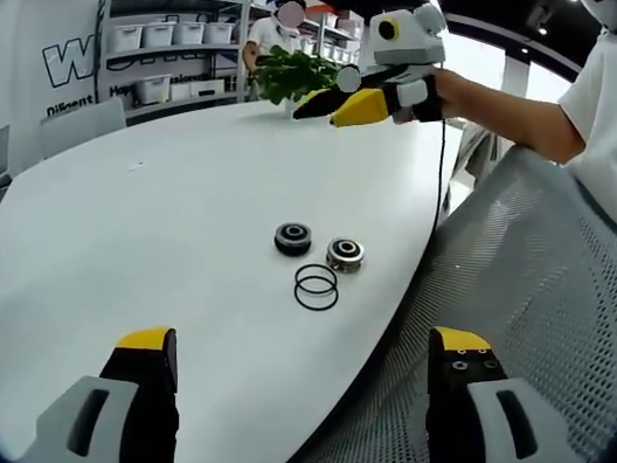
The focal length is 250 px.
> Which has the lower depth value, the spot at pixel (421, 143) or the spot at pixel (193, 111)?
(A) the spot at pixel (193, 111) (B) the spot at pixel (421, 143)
B
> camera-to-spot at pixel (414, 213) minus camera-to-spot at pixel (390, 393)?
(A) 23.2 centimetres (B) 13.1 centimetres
A
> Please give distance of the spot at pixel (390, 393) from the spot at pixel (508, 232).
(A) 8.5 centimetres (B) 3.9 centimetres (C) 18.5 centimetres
C
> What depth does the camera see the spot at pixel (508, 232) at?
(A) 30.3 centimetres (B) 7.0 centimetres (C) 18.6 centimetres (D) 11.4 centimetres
C
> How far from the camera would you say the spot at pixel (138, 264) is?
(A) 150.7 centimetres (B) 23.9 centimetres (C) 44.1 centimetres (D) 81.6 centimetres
B
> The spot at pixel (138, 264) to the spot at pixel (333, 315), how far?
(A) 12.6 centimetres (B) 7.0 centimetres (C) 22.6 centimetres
C
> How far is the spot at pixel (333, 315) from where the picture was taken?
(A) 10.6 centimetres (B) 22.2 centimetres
B
